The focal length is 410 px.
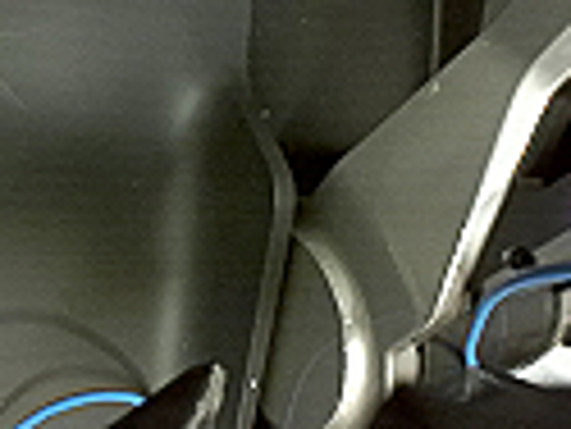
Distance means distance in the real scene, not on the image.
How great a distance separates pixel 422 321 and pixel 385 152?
0.066 metres

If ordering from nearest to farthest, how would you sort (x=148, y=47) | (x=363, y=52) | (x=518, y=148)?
1. (x=518, y=148)
2. (x=148, y=47)
3. (x=363, y=52)

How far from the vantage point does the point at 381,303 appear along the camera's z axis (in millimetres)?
160

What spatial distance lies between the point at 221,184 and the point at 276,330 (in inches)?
3.02

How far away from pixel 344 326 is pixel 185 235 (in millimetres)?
83

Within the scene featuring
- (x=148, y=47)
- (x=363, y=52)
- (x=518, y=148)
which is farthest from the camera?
(x=363, y=52)

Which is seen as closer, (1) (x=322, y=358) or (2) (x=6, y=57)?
(2) (x=6, y=57)

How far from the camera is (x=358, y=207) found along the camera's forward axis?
0.171 meters

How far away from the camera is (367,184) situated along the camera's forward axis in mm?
169

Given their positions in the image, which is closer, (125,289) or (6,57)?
(6,57)

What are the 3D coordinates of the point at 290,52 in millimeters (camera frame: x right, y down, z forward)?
(2, -96, 246)

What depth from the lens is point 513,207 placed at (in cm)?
14.1

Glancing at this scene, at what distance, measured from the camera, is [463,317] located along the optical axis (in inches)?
6.39

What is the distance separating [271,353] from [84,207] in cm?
11.2

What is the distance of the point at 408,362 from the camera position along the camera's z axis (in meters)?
0.162

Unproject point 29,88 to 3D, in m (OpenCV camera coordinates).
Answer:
(-0.095, -0.046, 0.147)

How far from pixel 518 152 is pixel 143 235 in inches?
5.92

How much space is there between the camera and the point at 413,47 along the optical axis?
0.310 m

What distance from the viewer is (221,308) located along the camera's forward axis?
19.1 centimetres

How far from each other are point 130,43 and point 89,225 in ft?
0.253

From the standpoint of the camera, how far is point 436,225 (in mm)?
150

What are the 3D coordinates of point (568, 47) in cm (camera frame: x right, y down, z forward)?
(8.7, -5.1, 13.1)

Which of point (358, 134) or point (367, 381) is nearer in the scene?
point (367, 381)
